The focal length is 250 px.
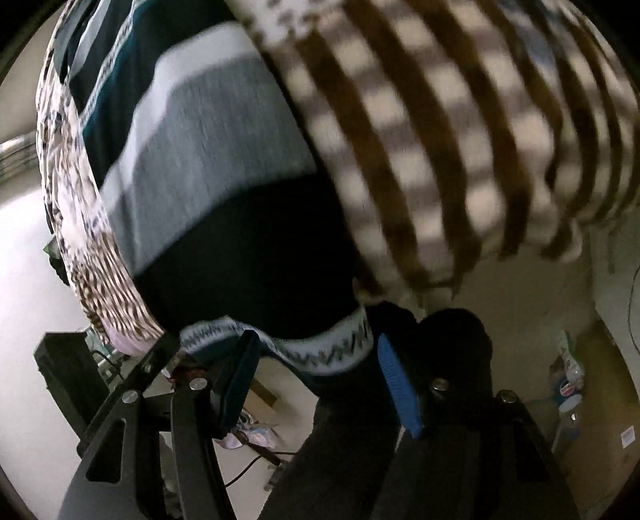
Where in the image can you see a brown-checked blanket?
[460,132]

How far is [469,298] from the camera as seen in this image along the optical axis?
421mm

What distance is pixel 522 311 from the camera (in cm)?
38.3

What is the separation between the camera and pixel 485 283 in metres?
0.397

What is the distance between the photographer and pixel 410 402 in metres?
0.072

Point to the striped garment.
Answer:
(224, 168)

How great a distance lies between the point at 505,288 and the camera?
0.389 m

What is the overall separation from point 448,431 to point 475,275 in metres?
0.438

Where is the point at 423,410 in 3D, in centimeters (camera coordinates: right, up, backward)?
(3.3, -4.3, -6.3)

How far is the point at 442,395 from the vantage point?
66 millimetres

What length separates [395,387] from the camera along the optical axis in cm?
8.8

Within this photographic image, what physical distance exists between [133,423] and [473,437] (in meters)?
0.105

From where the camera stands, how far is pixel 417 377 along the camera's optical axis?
0.077 m

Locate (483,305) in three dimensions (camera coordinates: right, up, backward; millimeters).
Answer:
(338, -67, -414)
